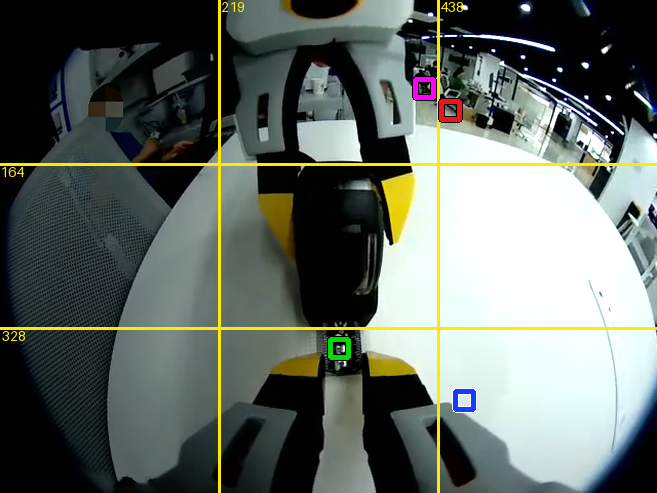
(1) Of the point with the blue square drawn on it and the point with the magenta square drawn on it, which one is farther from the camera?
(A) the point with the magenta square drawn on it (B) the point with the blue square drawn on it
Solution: A
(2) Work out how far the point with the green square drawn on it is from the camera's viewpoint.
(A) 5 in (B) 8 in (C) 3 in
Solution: A
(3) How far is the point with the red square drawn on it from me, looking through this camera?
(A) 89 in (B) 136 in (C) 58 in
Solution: B
